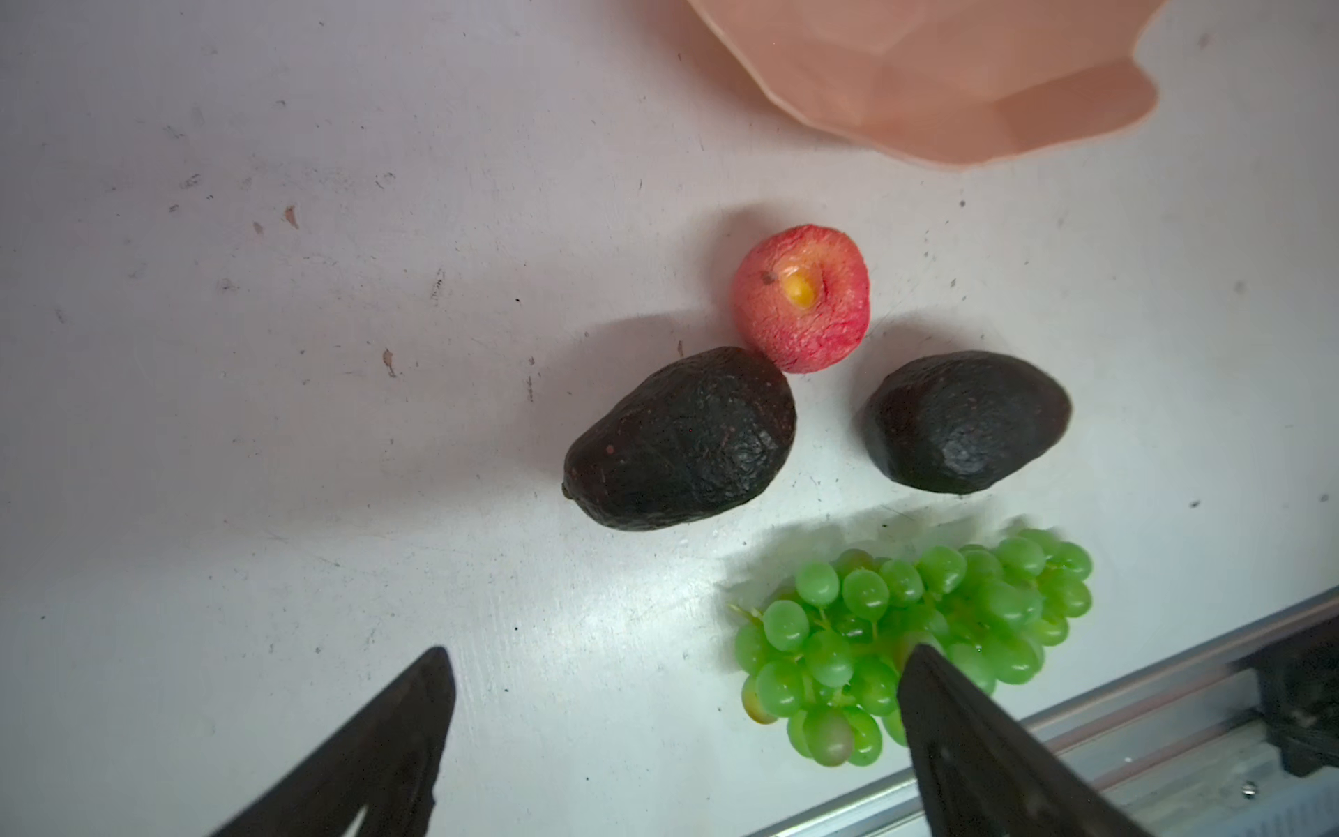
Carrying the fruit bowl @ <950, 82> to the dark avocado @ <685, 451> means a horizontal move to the left in the frame.
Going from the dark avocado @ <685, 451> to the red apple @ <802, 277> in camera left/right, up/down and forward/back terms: 0.045 m right, 0.061 m up and 0.018 m forward.
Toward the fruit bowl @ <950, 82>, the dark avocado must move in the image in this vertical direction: up.
